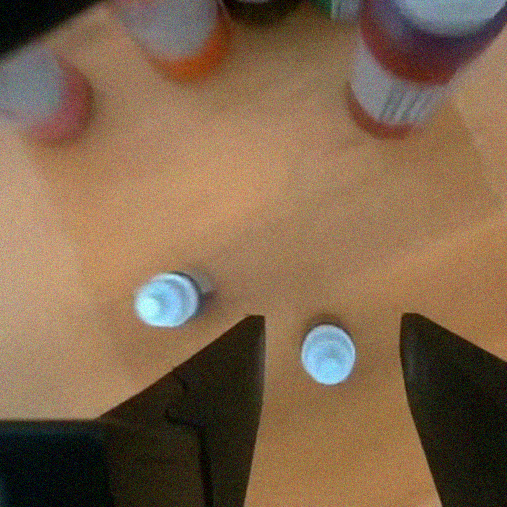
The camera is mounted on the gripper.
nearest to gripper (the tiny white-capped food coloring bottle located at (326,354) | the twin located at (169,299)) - The tiny white-capped food coloring bottle.
